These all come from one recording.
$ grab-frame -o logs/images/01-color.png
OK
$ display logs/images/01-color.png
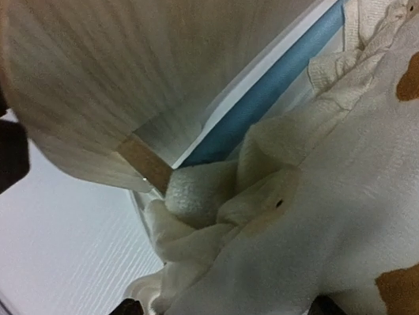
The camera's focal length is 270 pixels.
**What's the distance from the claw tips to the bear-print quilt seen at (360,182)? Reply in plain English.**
Estimated at 0.067m.

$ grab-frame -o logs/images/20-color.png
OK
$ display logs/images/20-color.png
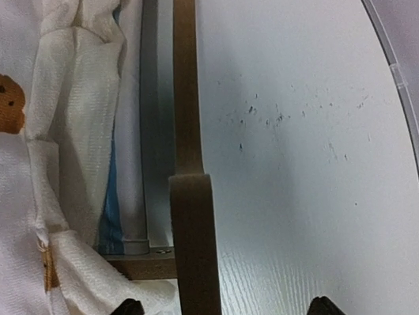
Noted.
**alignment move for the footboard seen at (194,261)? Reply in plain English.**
Move the gripper 0.013m left and 0.008m up.

